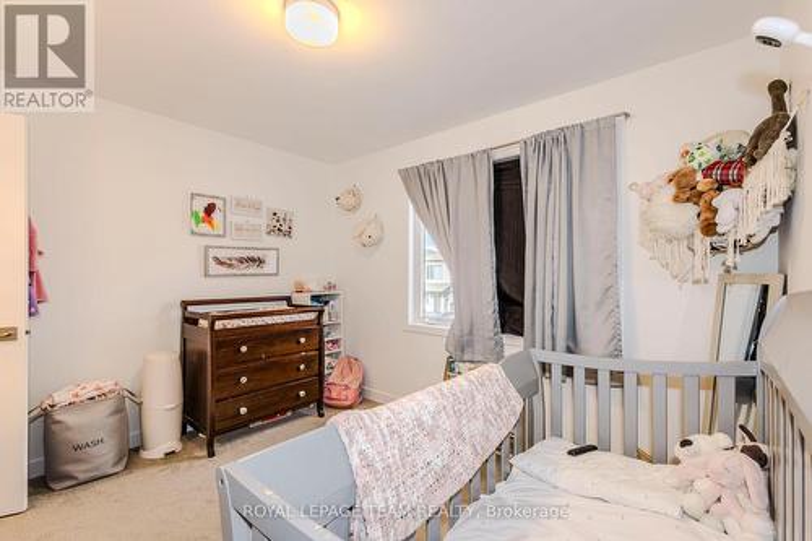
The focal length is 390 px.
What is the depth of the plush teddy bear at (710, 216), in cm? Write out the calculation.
Edges: (709, 190), (707, 236)
Real span ≈ 20.0 cm
Apparent span = √((709 - 707)² + (236 - 190)²) = 46 px
Distance from the camera = focal length · real span / apparent span = 390 · 20.0 / 46 = 169.6 cm
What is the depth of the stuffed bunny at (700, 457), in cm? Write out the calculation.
Edges: (725, 433), (673, 485)
Real span ≈ 25.4 cm
Apparent span = √((725 - 673)² + (485 - 433)²) = 74 px
Distance from the camera = focal length · real span / apparent span = 390 · 25.4 / 74 = 133.9 cm
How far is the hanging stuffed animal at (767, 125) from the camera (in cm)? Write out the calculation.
Edges: (780, 78), (749, 167)
Real span ≈ 35.6 cm
Apparent span = √((780 - 749)² + (167 - 78)²) = 94 px
Distance from the camera = focal length · real span / apparent span = 390 · 35.6 / 94 = 147.7 cm
